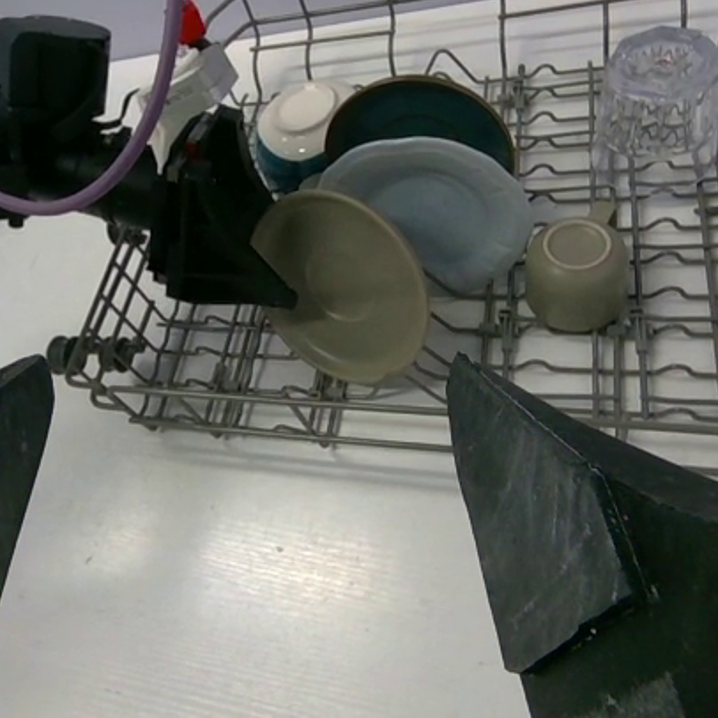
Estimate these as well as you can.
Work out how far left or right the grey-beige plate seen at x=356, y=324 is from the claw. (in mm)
64 mm to the right
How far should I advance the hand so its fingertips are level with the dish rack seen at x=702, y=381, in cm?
15.2 cm
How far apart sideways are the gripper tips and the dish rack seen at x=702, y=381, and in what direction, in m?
0.273 m to the right
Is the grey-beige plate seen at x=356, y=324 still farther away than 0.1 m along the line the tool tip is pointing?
yes
